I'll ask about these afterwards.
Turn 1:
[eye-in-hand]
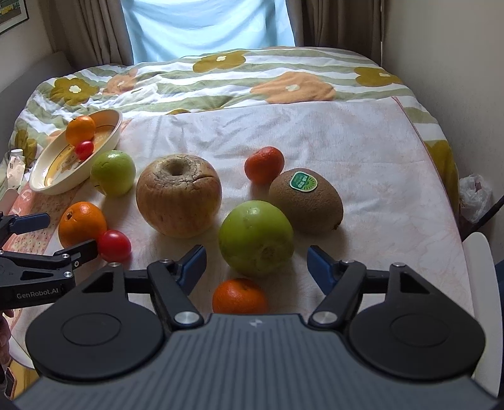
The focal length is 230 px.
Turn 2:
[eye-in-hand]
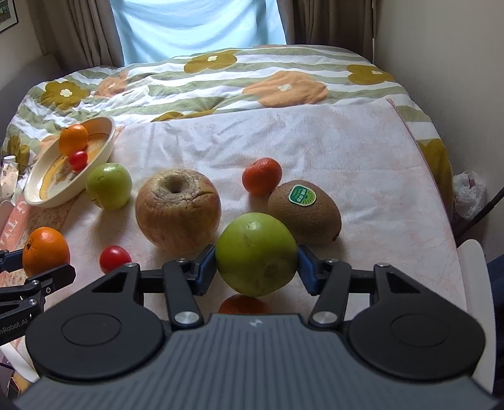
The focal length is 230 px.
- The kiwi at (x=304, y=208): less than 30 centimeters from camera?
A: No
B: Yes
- B: Yes
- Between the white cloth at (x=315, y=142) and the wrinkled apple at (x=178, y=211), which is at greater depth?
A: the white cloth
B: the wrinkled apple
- A: the white cloth
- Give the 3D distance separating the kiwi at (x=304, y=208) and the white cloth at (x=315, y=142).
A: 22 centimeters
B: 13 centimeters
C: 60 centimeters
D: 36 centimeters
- B: 13 centimeters
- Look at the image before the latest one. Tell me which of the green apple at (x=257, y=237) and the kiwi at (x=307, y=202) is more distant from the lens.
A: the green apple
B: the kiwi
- B: the kiwi
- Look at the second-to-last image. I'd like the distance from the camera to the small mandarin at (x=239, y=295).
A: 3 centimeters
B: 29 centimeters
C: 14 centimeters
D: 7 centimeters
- C: 14 centimeters
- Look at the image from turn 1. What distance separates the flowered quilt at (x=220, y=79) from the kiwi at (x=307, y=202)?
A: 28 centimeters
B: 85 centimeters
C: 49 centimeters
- B: 85 centimeters
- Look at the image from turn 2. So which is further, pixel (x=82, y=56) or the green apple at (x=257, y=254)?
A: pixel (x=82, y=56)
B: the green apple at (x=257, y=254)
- A: pixel (x=82, y=56)
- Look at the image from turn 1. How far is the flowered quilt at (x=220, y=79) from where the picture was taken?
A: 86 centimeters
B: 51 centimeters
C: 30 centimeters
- A: 86 centimeters
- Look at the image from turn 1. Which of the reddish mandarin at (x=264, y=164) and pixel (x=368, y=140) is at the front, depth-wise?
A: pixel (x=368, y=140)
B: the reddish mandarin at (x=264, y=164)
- B: the reddish mandarin at (x=264, y=164)
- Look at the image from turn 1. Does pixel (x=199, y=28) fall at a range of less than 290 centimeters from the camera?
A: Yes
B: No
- A: Yes
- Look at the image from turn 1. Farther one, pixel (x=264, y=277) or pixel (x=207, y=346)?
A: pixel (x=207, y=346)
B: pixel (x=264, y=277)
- B: pixel (x=264, y=277)
